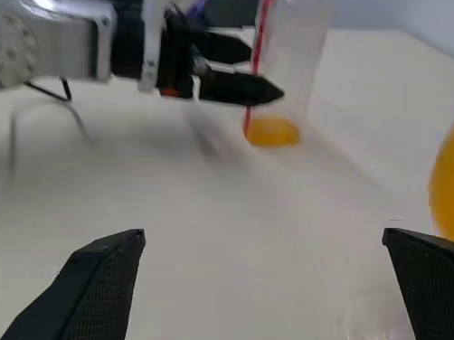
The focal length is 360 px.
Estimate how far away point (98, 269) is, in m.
0.071
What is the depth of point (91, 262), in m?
0.073
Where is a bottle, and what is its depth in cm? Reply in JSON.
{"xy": [292, 20], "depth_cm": 28.3}
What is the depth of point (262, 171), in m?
0.324
